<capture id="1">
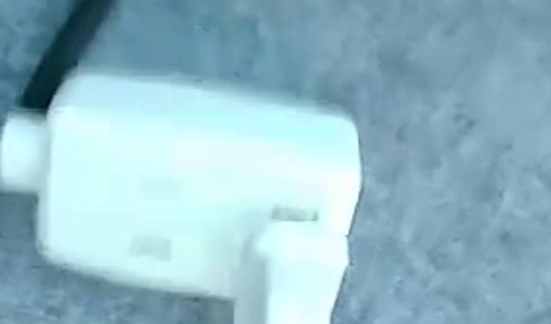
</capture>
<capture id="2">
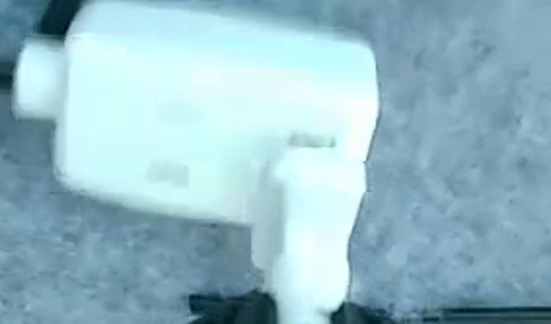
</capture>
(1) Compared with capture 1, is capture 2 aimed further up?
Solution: no
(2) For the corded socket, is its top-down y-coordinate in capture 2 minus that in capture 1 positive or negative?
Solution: negative
